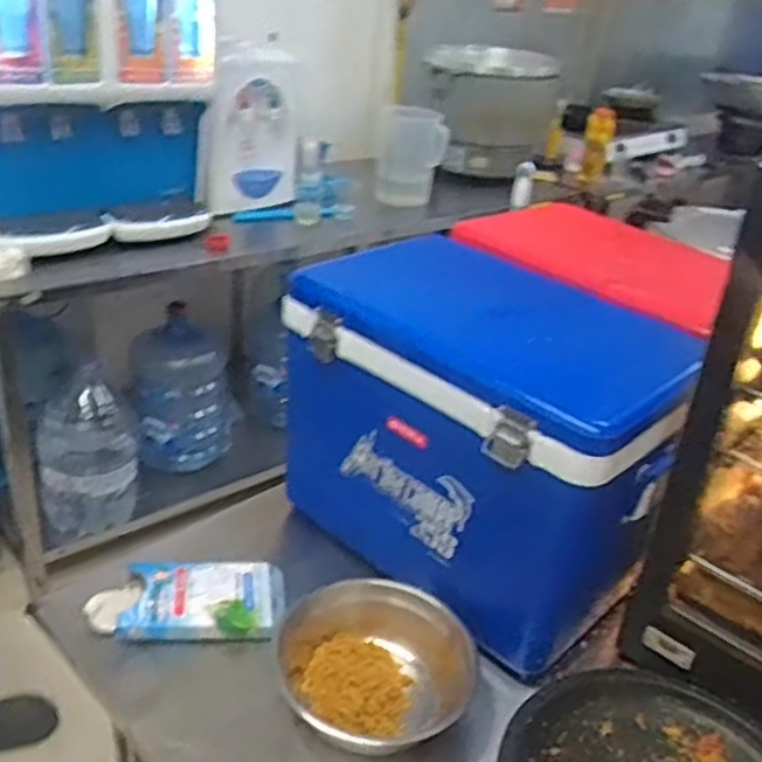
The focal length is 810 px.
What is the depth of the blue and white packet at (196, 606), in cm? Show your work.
Endpoints: (84, 605), (286, 605)
Real span: about 25.9 cm
Span in the image = 286 - 84 = 202 px
Distance = focal length * real span / span in the image = 810 * 25.9 / 202 = 103.9 cm
